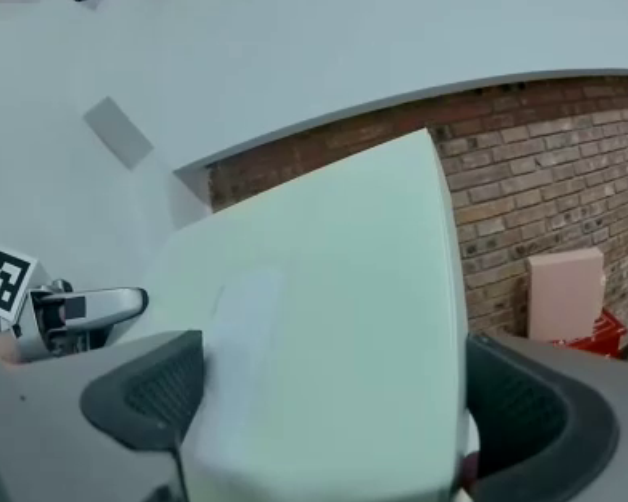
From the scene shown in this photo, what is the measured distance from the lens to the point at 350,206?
0.106 m

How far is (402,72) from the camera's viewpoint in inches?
21.50

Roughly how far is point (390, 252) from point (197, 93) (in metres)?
0.865

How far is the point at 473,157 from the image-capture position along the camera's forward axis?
0.684m

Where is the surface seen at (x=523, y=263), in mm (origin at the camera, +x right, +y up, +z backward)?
(767, -67, -724)

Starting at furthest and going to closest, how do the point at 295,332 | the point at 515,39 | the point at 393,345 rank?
the point at 515,39, the point at 295,332, the point at 393,345

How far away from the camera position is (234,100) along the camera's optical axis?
0.643 m

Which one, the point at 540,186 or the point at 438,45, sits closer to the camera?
the point at 438,45

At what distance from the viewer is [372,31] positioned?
529 millimetres

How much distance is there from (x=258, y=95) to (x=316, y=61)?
0.199m

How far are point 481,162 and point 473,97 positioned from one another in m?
0.234

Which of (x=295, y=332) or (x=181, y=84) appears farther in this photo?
(x=181, y=84)

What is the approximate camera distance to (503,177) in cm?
67.7

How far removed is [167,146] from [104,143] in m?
0.215

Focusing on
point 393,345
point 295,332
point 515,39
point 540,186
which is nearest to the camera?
point 393,345

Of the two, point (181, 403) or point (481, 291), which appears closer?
point (181, 403)

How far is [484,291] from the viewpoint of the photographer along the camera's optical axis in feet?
2.534

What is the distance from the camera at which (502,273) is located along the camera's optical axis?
0.747m

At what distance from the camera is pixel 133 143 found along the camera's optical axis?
64.4 centimetres

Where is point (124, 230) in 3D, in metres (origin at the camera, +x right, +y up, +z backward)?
(-0.612, 0.053, -0.672)

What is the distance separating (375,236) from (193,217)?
2.795ft

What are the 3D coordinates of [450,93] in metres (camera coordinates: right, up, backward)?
(0.464, 0.523, -0.645)

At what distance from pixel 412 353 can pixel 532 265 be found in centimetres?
83.7
